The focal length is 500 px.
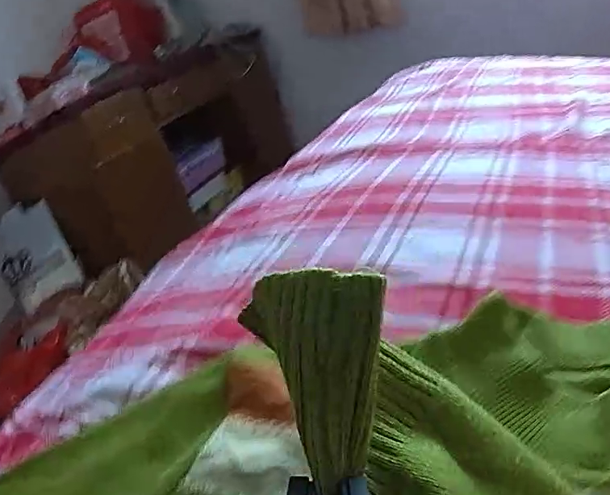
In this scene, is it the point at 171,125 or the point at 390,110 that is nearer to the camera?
the point at 390,110

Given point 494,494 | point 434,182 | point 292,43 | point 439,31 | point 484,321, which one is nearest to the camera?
point 494,494

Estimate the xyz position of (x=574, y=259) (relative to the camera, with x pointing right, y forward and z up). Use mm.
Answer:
(173, 289, -1)

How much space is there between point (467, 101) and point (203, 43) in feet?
4.72

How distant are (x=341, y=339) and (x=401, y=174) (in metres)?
0.38

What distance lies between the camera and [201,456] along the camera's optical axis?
202 millimetres

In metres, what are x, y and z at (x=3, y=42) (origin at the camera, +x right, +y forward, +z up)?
(-1.182, 1.611, 0.902)

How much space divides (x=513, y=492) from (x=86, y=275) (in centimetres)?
173.2

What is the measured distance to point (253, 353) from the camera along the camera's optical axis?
250 millimetres

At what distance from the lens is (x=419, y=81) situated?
96.1cm

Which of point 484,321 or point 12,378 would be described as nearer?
point 484,321

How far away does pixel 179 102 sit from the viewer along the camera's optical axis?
5.625 feet

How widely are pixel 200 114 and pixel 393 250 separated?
182.8 cm

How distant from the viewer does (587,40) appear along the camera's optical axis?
5.212 ft

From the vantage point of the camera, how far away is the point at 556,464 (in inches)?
6.58

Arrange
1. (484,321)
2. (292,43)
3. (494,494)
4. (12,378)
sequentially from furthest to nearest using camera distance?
(292,43)
(12,378)
(484,321)
(494,494)

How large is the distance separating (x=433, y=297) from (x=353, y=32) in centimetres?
196.6

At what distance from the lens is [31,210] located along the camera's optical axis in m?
1.53

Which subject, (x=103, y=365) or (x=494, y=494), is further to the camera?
(x=103, y=365)

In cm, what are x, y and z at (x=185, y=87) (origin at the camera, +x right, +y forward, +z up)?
(-43.3, 174.4, 60.9)

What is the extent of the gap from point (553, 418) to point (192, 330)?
0.23 m

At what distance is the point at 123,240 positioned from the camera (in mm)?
1489

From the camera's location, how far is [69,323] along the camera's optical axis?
139.8 centimetres
